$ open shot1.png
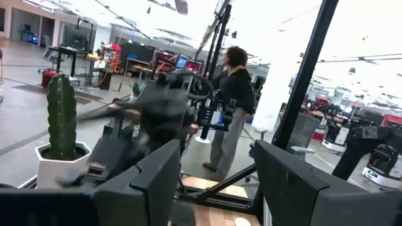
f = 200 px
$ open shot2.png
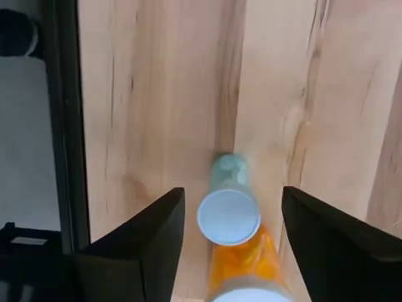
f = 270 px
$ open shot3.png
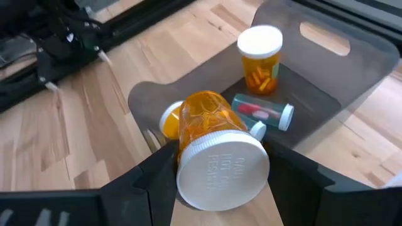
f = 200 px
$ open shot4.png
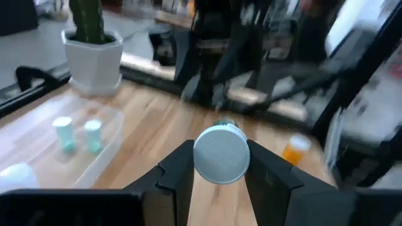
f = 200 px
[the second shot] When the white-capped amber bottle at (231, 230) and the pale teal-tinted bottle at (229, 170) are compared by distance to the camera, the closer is the white-capped amber bottle.
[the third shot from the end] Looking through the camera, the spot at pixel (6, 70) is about 2 ft away.
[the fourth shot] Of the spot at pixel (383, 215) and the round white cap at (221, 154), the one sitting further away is the round white cap at (221, 154).
